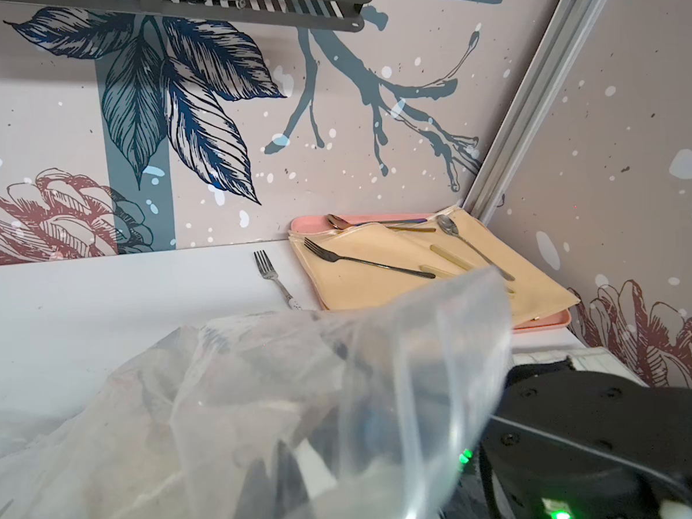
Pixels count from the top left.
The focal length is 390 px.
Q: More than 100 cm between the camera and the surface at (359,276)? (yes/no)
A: no
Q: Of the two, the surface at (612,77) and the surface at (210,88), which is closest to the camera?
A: the surface at (210,88)
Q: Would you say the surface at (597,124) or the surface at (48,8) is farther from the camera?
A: the surface at (597,124)
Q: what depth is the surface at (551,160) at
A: 71.1 cm
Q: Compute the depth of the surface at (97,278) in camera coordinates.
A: 47.1 cm
